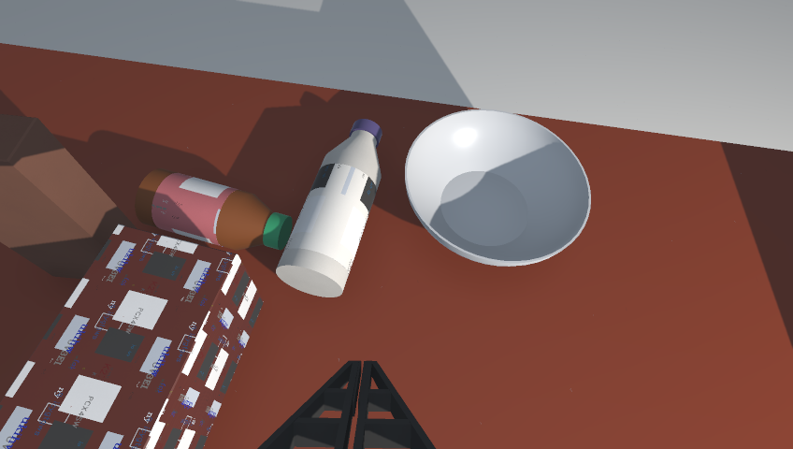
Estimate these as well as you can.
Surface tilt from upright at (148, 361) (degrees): 90
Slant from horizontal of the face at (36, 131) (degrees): 90
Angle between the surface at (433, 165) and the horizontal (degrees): 43
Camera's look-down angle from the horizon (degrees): 60
